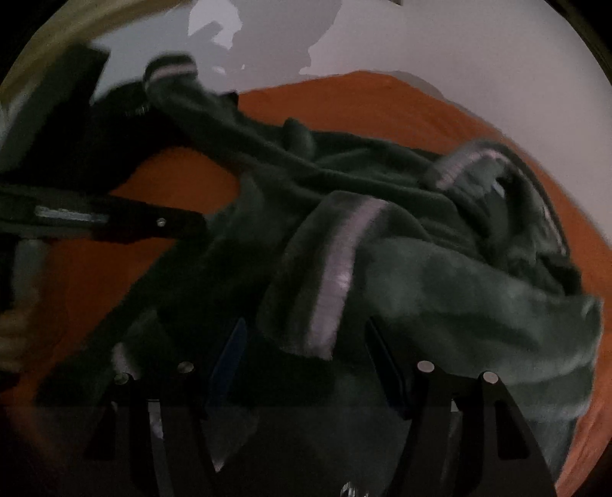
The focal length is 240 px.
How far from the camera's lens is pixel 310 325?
0.479 feet

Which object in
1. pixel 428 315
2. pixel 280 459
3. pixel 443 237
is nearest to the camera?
pixel 280 459

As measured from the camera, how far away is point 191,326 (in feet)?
0.532

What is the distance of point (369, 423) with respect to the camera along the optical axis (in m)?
0.127

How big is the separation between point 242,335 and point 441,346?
136 mm

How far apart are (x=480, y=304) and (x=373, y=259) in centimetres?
10.1

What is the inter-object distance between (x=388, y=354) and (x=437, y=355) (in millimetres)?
84

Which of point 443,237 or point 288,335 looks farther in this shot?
point 443,237

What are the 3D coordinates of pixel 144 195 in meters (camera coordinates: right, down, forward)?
(-0.234, -0.093, 0.275)

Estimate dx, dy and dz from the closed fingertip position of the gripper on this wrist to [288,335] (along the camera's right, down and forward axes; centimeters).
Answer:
(-1.2, 1.5, 2.3)

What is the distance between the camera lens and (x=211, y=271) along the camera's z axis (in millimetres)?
192

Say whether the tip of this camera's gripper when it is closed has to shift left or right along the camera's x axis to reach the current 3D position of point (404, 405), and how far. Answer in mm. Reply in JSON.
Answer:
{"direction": "right", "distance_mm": 34}

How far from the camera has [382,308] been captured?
6.13 inches

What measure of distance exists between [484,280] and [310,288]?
5.98 inches

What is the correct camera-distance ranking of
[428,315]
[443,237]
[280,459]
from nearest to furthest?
[280,459], [428,315], [443,237]

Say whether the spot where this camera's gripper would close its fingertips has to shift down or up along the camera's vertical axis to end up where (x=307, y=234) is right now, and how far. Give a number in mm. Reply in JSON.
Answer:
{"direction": "up", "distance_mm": 57}

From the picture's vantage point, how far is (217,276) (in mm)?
191

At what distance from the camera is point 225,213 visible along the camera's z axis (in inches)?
9.22

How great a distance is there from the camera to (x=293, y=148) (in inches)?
11.74

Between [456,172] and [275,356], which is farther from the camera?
[456,172]

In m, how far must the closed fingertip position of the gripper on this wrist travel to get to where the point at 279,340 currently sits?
0.039

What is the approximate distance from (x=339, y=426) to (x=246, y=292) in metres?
0.125

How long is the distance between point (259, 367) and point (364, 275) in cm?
10.0

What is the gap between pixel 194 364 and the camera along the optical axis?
8.2cm

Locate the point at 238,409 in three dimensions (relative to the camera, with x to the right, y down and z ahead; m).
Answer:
(-0.044, 0.100, 0.129)

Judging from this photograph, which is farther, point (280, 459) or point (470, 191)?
point (470, 191)

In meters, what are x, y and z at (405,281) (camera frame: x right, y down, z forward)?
(0.076, 0.017, 0.167)
